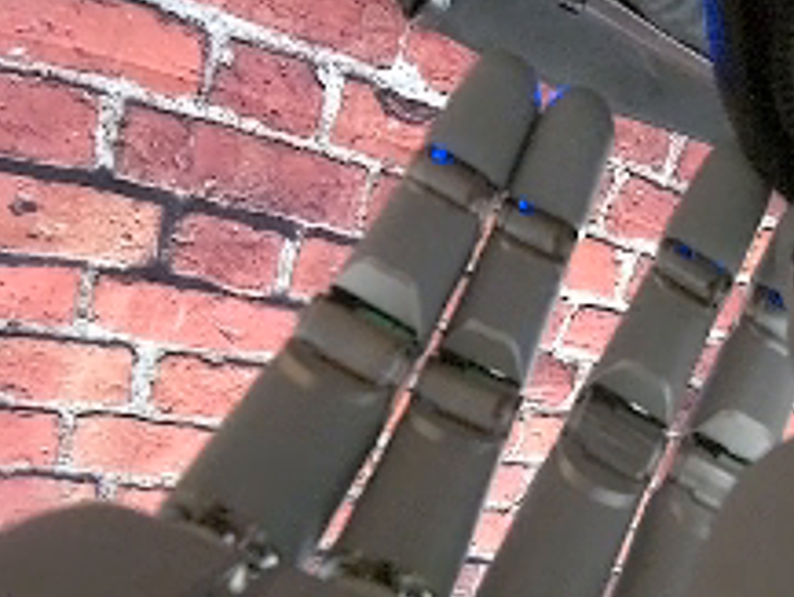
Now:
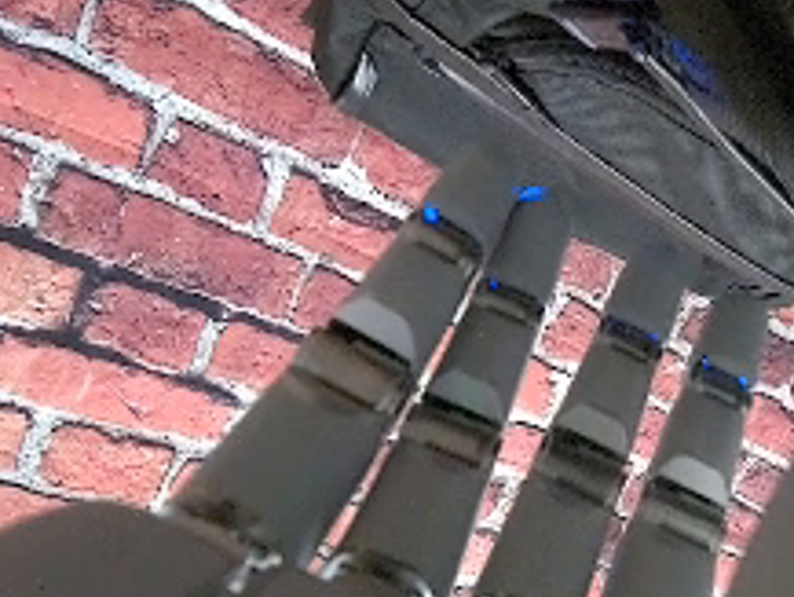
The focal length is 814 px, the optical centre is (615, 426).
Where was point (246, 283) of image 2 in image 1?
[317, 198]
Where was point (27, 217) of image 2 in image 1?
[104, 159]
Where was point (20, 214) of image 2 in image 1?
[97, 156]
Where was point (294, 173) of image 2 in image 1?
[349, 80]
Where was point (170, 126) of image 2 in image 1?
[224, 47]
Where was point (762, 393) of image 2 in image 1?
out of view
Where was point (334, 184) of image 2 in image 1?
[389, 87]
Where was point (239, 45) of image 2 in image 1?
out of view
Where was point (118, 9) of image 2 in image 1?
out of view
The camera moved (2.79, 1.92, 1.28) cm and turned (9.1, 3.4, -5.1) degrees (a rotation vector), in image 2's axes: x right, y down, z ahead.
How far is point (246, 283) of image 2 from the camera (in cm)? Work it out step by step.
Match in image 1: (317, 198)
Lens distortion: small, but non-square pixels can throw off triangulation
Estimated depth: about 70.2 cm
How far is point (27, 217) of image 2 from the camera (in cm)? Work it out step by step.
Match in image 1: (104, 159)
Lens distortion: small, but non-square pixels can throw off triangulation
Estimated depth: about 60.7 cm
